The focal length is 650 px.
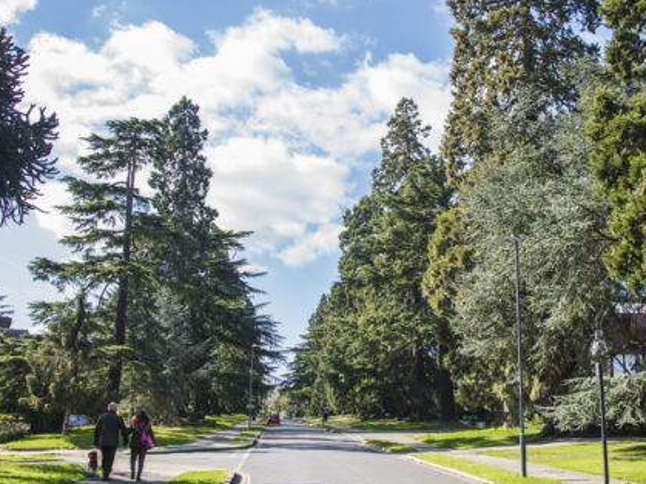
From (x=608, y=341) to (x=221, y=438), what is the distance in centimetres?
2138

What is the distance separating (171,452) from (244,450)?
3.92 meters

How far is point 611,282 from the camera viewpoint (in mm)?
22810

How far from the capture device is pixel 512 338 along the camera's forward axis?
27.3 meters

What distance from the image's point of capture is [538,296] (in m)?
25.4

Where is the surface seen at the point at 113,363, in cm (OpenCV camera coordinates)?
(-1035, 597, 3300)

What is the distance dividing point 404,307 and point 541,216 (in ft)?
76.6

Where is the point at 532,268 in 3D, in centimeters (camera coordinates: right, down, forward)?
(804, 103, 2444)

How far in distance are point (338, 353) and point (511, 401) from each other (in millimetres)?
32008

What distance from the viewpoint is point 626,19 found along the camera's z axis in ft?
60.1

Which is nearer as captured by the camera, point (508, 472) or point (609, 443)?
point (508, 472)

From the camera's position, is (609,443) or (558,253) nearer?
(558,253)

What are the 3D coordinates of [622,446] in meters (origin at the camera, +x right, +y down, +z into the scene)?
(11.86, 8.09, 25.38)

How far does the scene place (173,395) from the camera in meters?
39.3

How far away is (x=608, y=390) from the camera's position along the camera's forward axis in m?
21.4

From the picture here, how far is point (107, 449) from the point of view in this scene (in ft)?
50.4

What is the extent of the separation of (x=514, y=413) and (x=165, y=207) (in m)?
30.1

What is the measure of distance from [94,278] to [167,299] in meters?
14.4

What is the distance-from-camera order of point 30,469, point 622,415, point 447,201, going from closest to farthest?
point 30,469 < point 622,415 < point 447,201

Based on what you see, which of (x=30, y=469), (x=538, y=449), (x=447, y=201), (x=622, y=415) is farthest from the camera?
(x=447, y=201)

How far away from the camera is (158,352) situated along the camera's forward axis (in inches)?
1654

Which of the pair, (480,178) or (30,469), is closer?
(30,469)

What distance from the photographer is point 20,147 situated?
45.2ft
